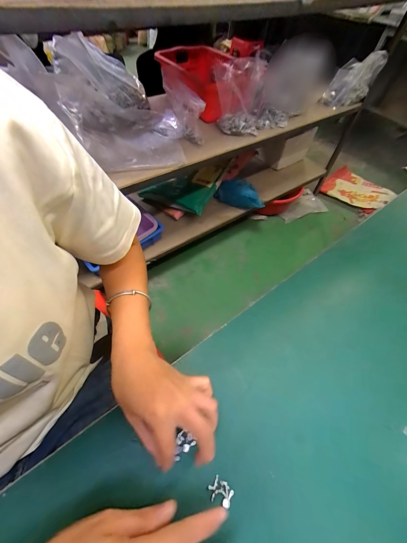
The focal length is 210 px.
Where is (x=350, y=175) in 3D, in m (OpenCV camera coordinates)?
(1.135, -0.738, 1.657)

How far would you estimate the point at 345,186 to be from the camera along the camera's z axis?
1550 millimetres

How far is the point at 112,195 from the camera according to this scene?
250mm

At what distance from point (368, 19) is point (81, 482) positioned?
213.5 centimetres

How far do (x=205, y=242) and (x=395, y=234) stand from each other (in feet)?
3.260

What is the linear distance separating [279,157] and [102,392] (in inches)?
55.49

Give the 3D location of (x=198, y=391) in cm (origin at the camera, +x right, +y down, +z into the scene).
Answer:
(-0.6, 12.8, 23.0)

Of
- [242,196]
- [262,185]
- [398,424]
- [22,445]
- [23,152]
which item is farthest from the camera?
[262,185]

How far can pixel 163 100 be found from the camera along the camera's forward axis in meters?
0.963

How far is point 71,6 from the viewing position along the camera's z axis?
1.264 feet

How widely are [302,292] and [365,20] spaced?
177.1cm

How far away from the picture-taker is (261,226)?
144.2 cm

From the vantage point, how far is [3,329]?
165 millimetres

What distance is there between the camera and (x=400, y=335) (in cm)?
32.7

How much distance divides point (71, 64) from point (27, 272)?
0.983 metres

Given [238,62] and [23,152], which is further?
[238,62]

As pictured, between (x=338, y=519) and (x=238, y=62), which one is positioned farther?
(x=238, y=62)

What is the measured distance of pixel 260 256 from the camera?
4.387 ft

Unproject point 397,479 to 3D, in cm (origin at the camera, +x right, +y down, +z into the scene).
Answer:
(21.1, 22.6, 23.4)

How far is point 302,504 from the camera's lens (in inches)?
8.62

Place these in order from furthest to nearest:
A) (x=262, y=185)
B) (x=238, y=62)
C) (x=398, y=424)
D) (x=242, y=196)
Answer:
(x=262, y=185)
(x=242, y=196)
(x=238, y=62)
(x=398, y=424)

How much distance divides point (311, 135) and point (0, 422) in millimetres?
1596

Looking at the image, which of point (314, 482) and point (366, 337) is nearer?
point (314, 482)
